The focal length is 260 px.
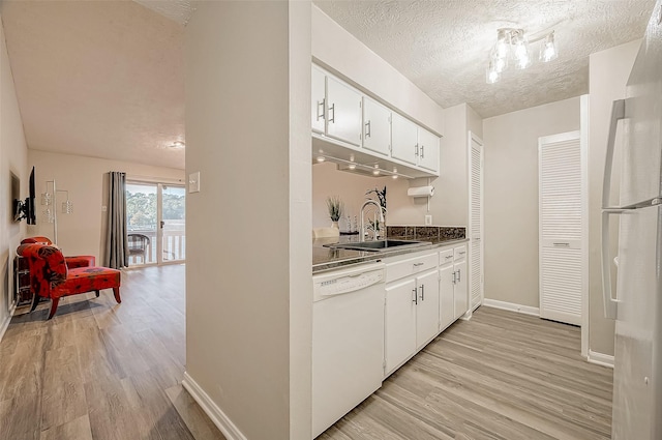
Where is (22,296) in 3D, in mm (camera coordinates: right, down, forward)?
(-3851, 955, 3283)

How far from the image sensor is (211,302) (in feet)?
4.84

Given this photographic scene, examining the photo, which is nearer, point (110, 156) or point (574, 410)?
point (574, 410)

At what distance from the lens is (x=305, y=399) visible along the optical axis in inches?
42.6

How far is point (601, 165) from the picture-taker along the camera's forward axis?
81.8 inches

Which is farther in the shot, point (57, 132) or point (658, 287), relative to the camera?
point (57, 132)

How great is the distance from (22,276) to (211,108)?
3.93 m

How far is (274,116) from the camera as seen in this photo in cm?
106

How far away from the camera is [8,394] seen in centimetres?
162

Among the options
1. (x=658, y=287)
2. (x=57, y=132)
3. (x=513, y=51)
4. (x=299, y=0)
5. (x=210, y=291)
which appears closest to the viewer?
(x=658, y=287)

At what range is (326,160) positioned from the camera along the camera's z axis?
90.1 inches

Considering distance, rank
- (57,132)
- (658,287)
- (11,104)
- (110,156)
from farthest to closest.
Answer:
1. (110,156)
2. (57,132)
3. (11,104)
4. (658,287)

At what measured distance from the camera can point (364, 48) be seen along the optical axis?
1986 mm

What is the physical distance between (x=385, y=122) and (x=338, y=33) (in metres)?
0.77

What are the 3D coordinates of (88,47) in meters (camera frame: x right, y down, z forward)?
(-1.90, -1.36, 2.07)

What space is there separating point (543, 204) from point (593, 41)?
1556mm

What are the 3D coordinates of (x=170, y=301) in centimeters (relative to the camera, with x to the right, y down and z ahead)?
(-215, 109, 351)

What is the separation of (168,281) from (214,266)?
13.4ft

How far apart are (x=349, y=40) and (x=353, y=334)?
1933mm

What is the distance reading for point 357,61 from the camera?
192 centimetres

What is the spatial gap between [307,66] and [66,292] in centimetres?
378

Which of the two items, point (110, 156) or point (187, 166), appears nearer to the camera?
point (187, 166)

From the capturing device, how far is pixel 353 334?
1424 millimetres
